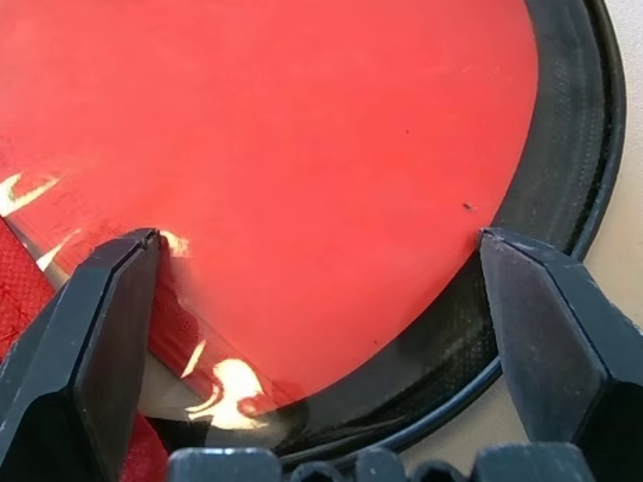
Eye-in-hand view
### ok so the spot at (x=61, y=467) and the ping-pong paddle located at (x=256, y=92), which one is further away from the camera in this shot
The ping-pong paddle located at (x=256, y=92)

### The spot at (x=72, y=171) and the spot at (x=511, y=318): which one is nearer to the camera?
The spot at (x=511, y=318)

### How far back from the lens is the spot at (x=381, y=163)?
Approximately 13.6 centimeters

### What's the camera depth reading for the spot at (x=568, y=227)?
Approximately 13.2 centimeters

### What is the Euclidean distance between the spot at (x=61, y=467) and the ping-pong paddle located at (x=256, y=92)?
Approximately 9.8 centimeters

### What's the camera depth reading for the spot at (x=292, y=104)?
Approximately 13.9 centimeters

